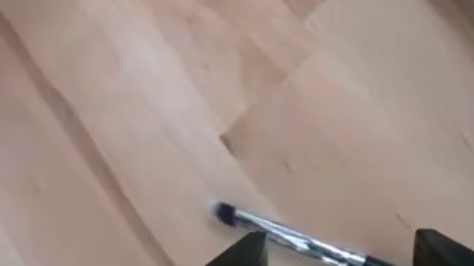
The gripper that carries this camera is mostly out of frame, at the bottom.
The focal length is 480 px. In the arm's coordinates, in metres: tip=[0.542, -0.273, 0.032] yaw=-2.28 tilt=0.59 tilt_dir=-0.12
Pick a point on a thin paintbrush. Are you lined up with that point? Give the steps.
Thin paintbrush: pixel (311, 249)
Where the gripper would land: (378, 256)
Error right in the image ~ -0.020 m
Error up in the image ~ 0.002 m
Image right, in the arm's axes = (cos(yaw), sin(yaw)) = (cos(-2.28), sin(-2.28)) = (-0.651, -0.759)
Image up, in the arm's axes = (-sin(yaw), cos(yaw)) = (0.759, -0.651)
Move = error right * image right + error up * image up = -0.020 * (-0.651, -0.759) + 0.002 * (0.759, -0.651) = (0.015, 0.014) m
New position = tip + move = (0.542, -0.273) + (0.015, 0.014) = (0.557, -0.259) m
Distance to move = sqrt(0.015**2 + 0.014**2) = 0.021 m
Lined up (within 0.02 m)? 0.021 >= 0.02, so no
